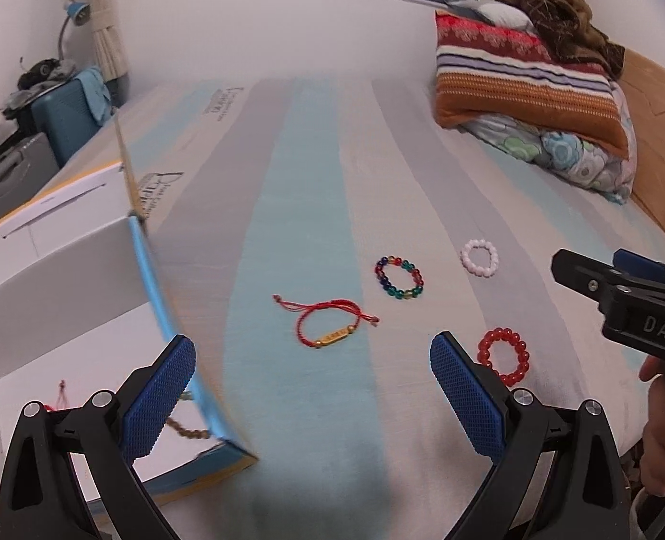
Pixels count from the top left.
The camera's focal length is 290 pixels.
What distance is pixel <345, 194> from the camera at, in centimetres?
roughly 48.7 cm
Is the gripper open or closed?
The gripper is open.
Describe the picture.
A gripper with blue pads is held over a striped bed with several bracelets laid out on it, beside an open box and near some pillows.
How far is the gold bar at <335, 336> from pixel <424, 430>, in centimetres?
roughly 13.1 cm
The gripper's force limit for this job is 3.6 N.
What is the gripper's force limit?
The force limit is 3.6 N.
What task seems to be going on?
Sorting bracelets into a box
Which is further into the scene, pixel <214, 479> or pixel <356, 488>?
pixel <356, 488>
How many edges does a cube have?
A cube has 12 edges.
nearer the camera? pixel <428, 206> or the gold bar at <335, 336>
the gold bar at <335, 336>
